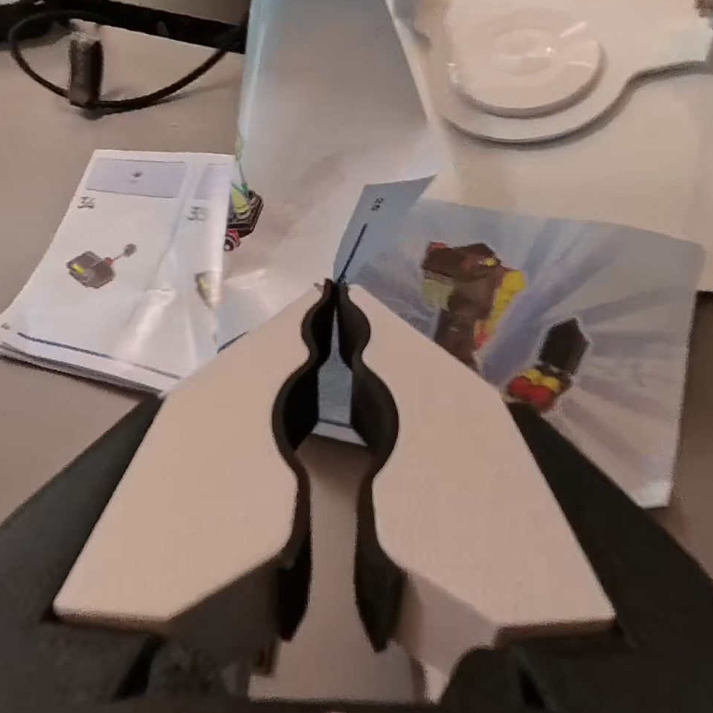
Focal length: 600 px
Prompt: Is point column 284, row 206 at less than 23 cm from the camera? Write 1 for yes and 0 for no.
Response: 1

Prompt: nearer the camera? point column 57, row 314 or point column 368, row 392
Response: Point column 368, row 392

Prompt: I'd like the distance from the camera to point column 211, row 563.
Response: 7.0 cm

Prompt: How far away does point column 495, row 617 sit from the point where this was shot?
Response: 6.6 cm

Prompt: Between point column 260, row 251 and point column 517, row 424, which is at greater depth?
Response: Point column 260, row 251

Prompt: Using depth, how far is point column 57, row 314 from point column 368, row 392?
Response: 18.4 cm

